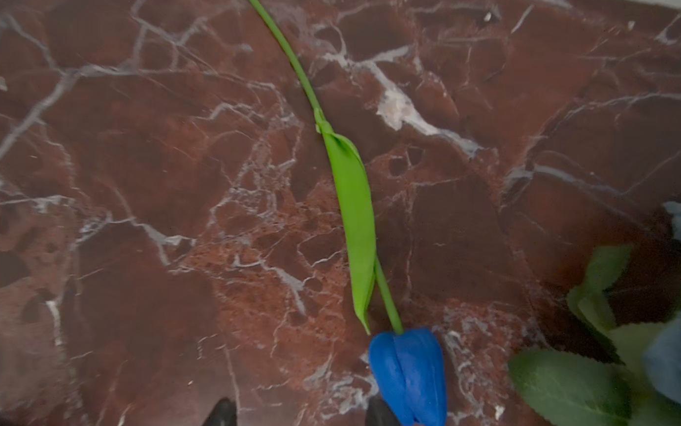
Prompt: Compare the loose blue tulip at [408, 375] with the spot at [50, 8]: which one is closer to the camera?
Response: The loose blue tulip at [408, 375]

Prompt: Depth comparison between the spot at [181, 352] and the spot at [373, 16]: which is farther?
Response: The spot at [373, 16]

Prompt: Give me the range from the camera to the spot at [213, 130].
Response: 21.0 centimetres

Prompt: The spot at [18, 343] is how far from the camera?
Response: 18.1 centimetres

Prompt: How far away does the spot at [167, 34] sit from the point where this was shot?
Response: 22.3 centimetres

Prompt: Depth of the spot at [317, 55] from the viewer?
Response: 22.1 centimetres

